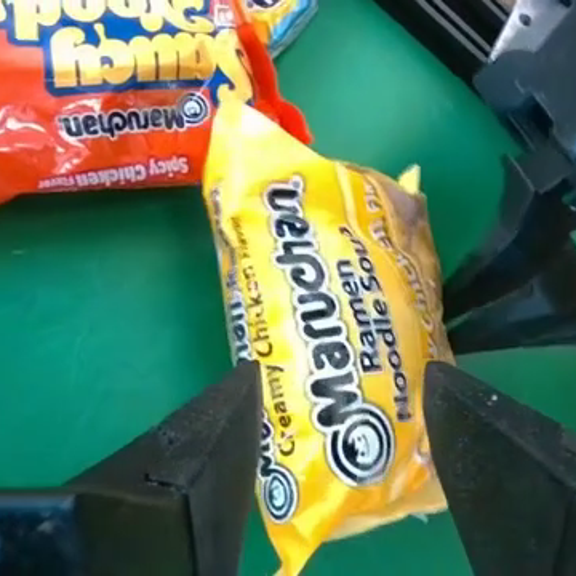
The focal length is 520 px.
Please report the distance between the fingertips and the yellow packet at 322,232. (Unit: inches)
2.3

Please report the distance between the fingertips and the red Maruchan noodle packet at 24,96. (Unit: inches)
4.8

